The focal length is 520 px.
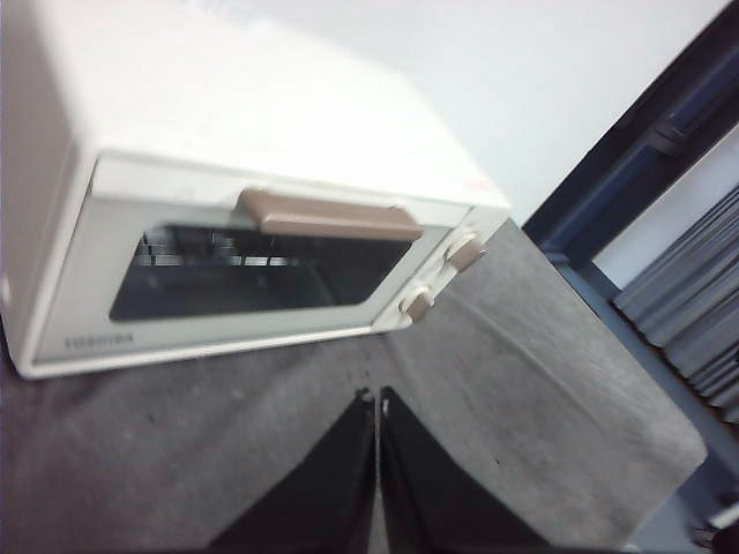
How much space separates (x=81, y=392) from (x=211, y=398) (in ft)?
0.30

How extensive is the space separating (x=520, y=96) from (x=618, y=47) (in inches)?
11.66

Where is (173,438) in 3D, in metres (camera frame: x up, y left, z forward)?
(-0.114, 0.145, 0.374)

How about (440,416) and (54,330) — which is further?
(440,416)

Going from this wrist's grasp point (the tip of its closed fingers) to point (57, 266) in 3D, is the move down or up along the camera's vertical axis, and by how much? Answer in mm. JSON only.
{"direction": "up", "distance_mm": 36}

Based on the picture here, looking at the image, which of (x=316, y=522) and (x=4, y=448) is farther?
(x=4, y=448)

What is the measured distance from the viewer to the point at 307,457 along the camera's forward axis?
88 millimetres

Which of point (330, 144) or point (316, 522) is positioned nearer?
point (316, 522)

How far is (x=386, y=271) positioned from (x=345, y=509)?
38.6cm

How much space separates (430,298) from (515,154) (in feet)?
3.48

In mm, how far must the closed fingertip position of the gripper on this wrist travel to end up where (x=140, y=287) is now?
238

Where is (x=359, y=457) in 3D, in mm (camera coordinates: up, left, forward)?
(-30, 3, 88)

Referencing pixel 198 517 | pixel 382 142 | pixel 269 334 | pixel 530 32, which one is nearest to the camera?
pixel 198 517

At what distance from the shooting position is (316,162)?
324 millimetres

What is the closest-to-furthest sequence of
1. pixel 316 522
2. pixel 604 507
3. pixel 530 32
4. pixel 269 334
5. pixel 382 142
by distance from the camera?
pixel 316 522 → pixel 382 142 → pixel 269 334 → pixel 604 507 → pixel 530 32

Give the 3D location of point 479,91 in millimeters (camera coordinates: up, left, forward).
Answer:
(411, -224, 1160)

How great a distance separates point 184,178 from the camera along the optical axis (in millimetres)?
263

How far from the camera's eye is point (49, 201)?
0.839 ft

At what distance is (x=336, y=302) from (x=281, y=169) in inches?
7.32

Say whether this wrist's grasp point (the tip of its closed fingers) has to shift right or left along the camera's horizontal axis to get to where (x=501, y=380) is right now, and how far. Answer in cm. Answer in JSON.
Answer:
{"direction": "right", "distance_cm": 15.5}

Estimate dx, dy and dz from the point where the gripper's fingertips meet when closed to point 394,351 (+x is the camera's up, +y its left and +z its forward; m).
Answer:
(-0.053, -0.017, 0.461)

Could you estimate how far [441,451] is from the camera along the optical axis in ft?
0.29

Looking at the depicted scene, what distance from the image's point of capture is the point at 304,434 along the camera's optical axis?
0.44 metres

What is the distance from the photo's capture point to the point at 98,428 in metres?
0.35

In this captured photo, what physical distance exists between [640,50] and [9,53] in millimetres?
1466

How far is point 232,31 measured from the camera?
1.287 ft

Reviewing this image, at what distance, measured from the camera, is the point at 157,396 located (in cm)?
38.8
